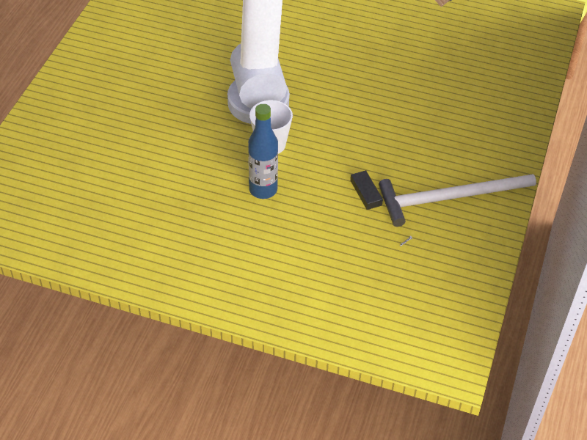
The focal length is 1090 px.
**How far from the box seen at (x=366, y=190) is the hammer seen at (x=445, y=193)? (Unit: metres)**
0.16

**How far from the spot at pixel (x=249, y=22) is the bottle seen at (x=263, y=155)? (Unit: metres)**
0.28

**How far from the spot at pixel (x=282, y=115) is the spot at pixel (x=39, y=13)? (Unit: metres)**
1.88

